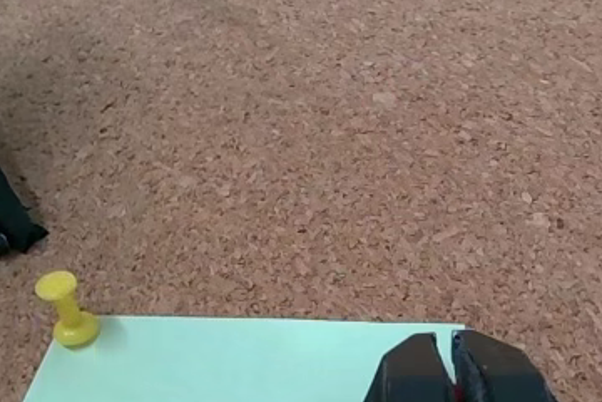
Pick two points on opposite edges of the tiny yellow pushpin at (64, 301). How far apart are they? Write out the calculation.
Real size ~ 1.5 cm
Edges: (52, 271), (82, 344)
Apparent size = sqrt((82 - 52)**2 + (344 - 271)**2) = 79 px
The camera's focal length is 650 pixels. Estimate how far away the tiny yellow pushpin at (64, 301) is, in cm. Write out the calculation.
Depth = focal length * real size / apparent size = 650 * 1.5 / 79 = 12.3 cm
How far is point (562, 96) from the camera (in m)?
0.158
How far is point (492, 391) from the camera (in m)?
0.079
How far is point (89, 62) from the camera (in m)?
0.184
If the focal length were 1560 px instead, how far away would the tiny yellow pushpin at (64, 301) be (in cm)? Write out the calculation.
Depth = focal length * real size / apparent size = 1560 * 1.5 / 79 = 29.6 cm
